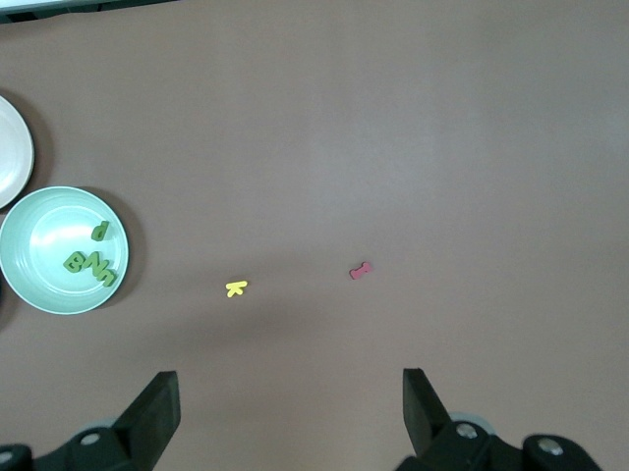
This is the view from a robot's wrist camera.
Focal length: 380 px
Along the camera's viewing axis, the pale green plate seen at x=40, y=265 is 59.9 cm out.
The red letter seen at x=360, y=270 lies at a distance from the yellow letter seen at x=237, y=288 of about 19.7 cm.
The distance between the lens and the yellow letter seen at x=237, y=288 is 60.2 cm.
